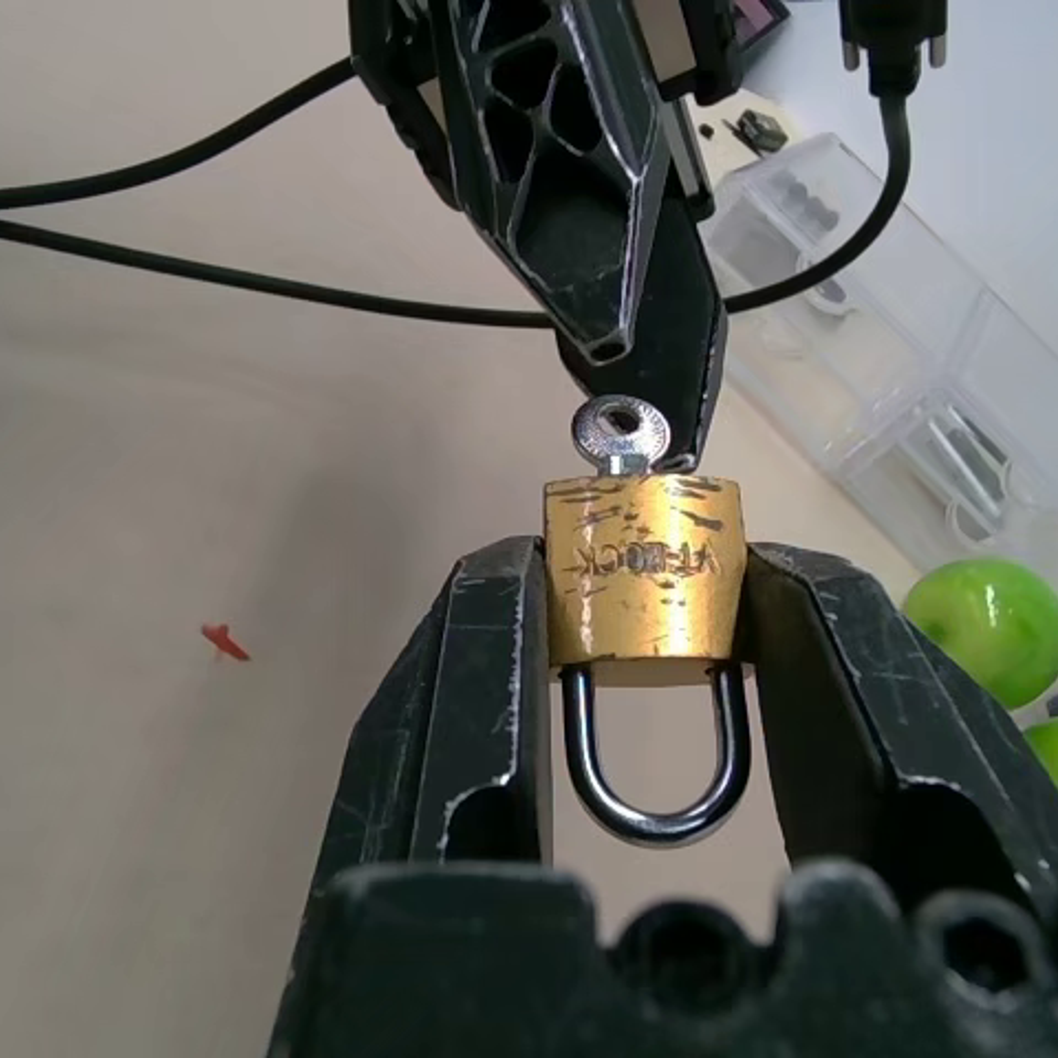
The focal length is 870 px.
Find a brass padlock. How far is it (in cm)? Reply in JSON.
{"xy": [646, 549], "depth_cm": 9.6}
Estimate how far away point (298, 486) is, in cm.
29.8
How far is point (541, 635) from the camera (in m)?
0.09
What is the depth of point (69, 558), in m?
0.24
